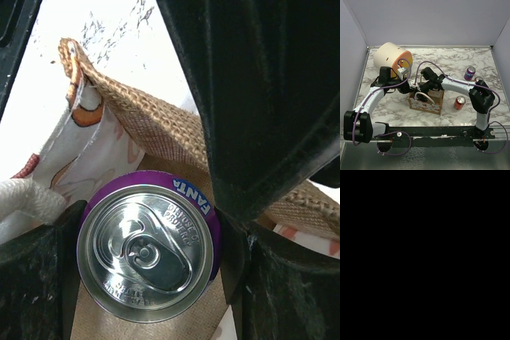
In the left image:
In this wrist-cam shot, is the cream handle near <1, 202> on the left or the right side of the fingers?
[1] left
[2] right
1
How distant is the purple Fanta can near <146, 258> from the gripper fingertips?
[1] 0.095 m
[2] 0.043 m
2
